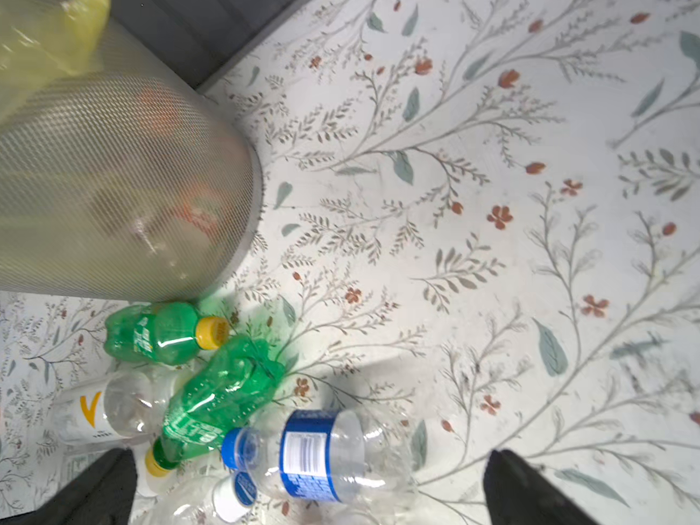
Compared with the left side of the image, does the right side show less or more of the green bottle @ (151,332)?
Less.

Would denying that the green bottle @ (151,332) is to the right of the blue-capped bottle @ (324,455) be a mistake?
No.

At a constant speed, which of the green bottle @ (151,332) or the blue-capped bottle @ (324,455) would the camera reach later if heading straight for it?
The green bottle.

